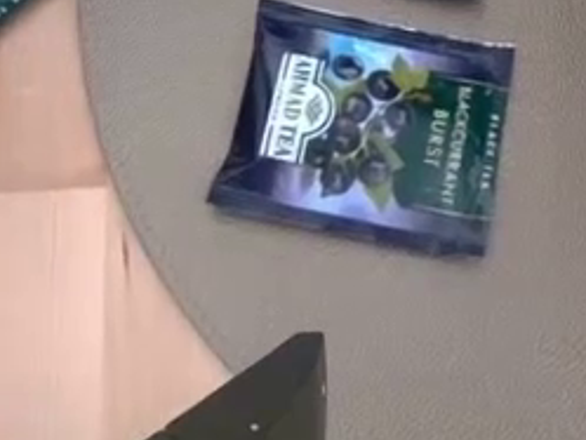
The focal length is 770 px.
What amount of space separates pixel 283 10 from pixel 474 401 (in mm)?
123

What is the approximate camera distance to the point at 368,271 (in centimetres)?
20.7

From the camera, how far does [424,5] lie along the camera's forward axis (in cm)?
22.8

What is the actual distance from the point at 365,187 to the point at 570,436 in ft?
0.28

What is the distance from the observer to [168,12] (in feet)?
0.76

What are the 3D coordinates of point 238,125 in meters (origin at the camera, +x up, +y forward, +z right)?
(0.026, 0.216, -0.014)

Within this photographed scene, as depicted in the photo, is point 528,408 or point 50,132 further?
point 50,132

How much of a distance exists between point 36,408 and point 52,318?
0.02m

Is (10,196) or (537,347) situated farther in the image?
(10,196)

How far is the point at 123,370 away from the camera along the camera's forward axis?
20.6 centimetres

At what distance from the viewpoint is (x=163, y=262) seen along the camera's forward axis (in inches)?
8.35

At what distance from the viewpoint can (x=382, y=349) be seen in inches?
7.94

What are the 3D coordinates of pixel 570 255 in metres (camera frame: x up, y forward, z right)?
(-0.010, 0.205, 0.078)

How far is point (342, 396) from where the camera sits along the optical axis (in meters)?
0.20

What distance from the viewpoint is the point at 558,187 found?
0.21 meters

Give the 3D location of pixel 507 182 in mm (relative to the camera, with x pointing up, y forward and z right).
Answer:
(11, 212, 61)

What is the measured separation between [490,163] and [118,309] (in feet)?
0.36

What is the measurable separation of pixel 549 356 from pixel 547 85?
3.15 inches

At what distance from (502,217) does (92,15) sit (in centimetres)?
13.2

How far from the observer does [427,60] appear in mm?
220
